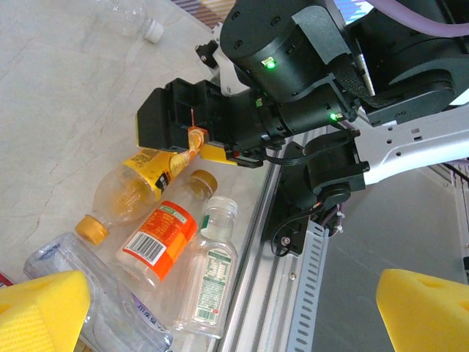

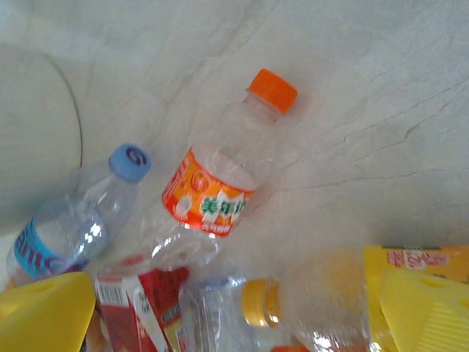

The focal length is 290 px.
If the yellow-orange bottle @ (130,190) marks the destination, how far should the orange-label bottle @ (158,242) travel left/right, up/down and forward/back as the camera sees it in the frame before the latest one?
38 millimetres left, 53 millimetres up, 27 millimetres forward.

